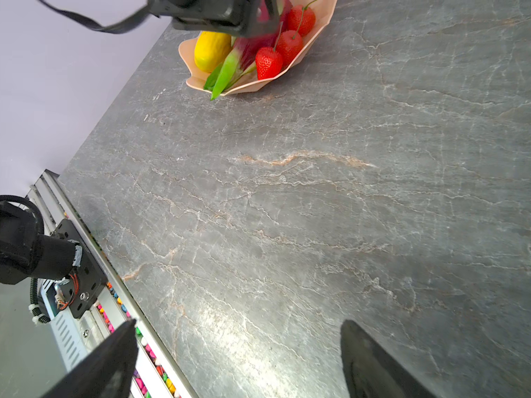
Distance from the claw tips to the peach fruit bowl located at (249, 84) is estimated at 27.2 centimetres.
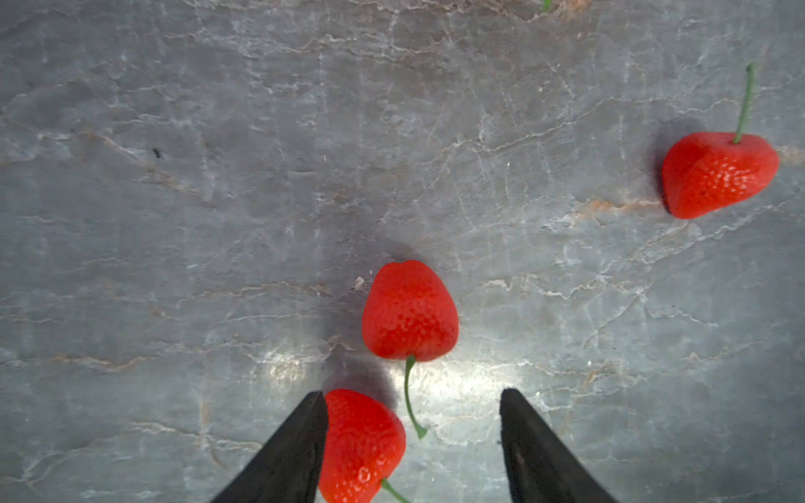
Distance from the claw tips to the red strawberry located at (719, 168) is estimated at 17.5 centimetres.
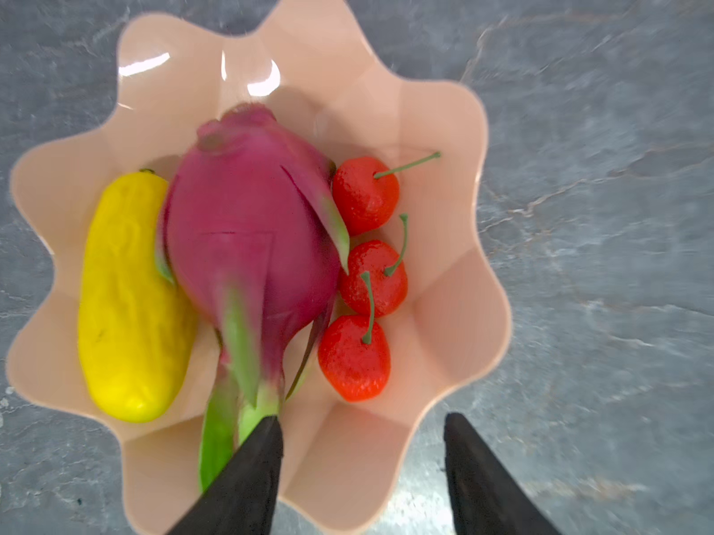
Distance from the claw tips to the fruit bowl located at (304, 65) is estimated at 18.0 centimetres.
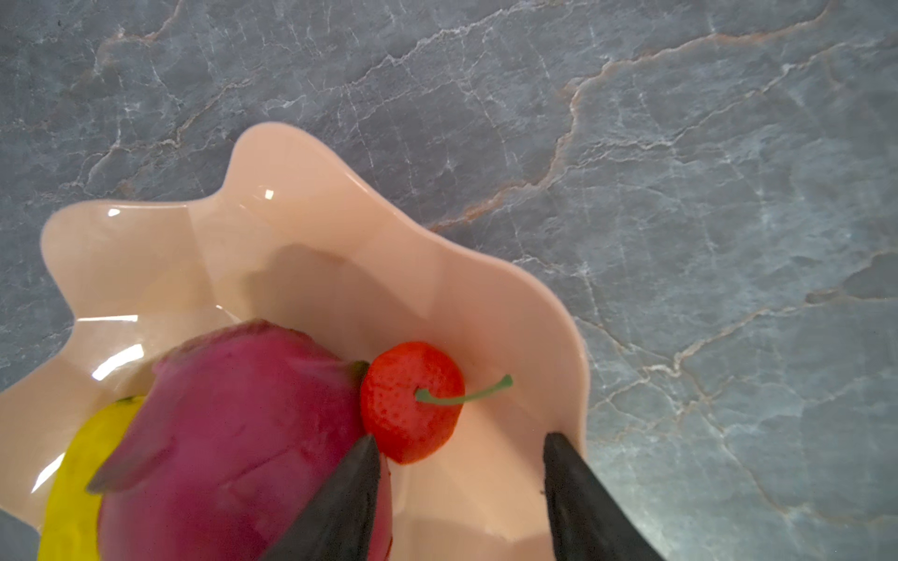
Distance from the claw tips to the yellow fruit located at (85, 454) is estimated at 14.2 centimetres.
